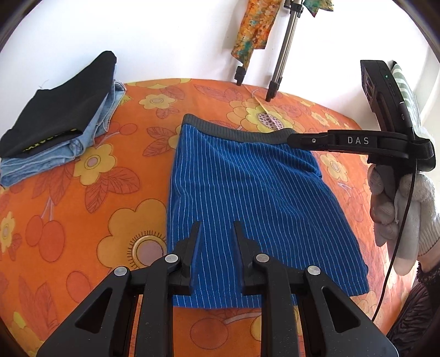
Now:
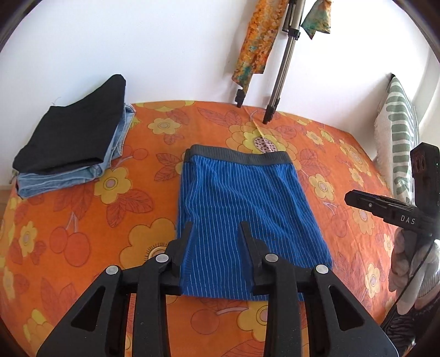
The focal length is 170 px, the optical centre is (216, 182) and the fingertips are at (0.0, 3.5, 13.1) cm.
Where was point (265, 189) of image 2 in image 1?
[274, 166]
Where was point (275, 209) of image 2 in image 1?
[288, 188]
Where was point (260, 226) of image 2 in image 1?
[273, 206]
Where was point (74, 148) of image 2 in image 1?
[55, 123]
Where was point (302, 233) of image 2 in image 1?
[321, 215]
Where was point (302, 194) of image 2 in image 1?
[317, 172]
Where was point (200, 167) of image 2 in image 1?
[198, 140]
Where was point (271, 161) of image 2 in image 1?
[278, 138]
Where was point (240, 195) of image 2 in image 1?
[245, 172]
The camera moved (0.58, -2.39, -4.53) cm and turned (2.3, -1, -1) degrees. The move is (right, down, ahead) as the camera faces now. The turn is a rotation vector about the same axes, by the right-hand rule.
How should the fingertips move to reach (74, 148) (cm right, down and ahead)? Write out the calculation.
Match in image 1: (55, 123)
Lens distortion: too large to triangulate
Estimated depth ~ 18.6 cm
Right of the camera ~ -21.7 cm
Down from the camera ~ -5.2 cm
Offset = (right, down, depth) - fingertips = (-21.7, -5.2, 18.6) - (0.0, 3.5, 13.1) = (-21.7, -8.7, 5.5) cm
Would closing now pinch that exact spot? no
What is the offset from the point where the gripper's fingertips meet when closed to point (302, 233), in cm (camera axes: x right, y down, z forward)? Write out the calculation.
Match in image 1: (321, 215)
Lens distortion: too large to triangulate
Estimated depth ~ 21.0 cm
Right of the camera ~ 12.0 cm
Down from the camera ~ 7.2 cm
Offset = (right, down, depth) - fingertips = (12.0, 7.2, 21.0) - (0.0, 3.5, 13.1) = (12.0, 3.7, 7.9) cm
Would closing now pinch that exact spot? no
